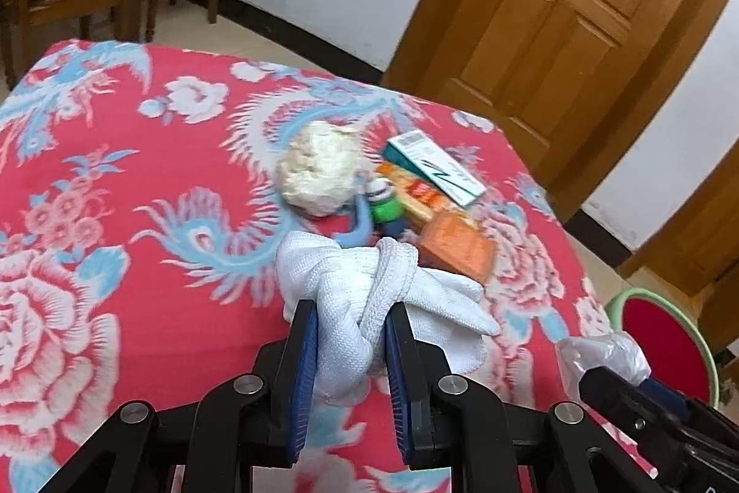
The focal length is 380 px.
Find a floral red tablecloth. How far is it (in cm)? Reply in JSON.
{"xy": [75, 186], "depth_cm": 20.1}
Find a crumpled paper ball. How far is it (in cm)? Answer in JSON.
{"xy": [317, 168], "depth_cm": 23.9}
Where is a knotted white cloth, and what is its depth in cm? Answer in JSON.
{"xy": [363, 291], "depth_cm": 11.9}
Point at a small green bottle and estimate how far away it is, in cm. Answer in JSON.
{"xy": [384, 205], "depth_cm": 25.8}
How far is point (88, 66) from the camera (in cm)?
28.1
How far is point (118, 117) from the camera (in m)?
0.256
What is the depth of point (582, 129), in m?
1.387
